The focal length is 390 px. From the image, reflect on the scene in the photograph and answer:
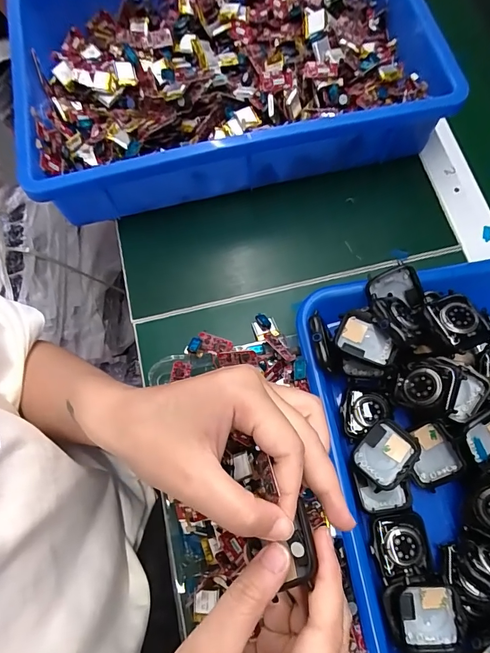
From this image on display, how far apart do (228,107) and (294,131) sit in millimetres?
91

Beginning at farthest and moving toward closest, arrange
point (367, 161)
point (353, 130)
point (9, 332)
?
1. point (367, 161)
2. point (353, 130)
3. point (9, 332)

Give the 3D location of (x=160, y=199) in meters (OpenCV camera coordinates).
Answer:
(-0.076, -0.107, 0.378)

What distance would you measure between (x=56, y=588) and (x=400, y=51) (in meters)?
0.53

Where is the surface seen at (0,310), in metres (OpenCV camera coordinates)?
(-0.193, -0.008, 0.319)

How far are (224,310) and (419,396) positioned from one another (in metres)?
0.17

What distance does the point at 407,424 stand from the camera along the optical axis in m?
0.26

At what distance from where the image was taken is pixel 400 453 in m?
0.26

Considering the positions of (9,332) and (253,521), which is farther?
(9,332)

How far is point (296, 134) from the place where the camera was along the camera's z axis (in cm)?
33.4

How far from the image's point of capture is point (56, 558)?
0.743 feet

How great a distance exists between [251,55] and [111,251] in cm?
57.5

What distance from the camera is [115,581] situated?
0.27m

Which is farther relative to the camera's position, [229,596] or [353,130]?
[353,130]

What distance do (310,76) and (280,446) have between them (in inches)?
13.95

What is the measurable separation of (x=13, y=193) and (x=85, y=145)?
0.53 m

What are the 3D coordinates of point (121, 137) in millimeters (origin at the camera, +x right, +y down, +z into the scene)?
(-115, -168, 403)

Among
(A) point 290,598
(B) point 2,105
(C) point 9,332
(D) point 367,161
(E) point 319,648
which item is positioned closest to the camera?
(E) point 319,648

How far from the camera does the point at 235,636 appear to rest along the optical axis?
149mm

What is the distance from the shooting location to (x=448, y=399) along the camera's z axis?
246mm

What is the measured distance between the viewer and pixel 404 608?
0.21m

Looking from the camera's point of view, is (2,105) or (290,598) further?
(2,105)

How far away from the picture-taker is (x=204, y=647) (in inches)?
5.85
